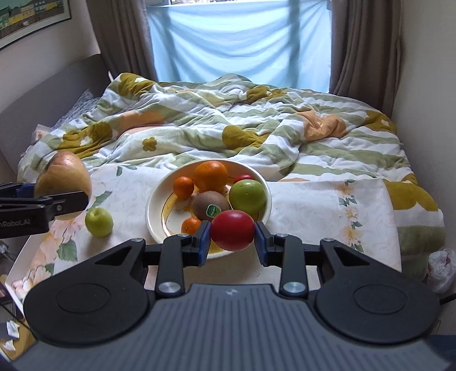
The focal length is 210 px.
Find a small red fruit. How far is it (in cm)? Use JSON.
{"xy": [232, 230], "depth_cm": 12.3}
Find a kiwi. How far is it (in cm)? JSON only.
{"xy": [209, 204], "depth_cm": 30.0}
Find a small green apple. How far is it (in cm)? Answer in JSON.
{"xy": [99, 222], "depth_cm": 29.9}
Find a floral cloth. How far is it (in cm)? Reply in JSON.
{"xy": [328, 211], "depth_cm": 32.5}
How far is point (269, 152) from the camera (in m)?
0.637
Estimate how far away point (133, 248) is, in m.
0.081
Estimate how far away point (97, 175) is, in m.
0.447
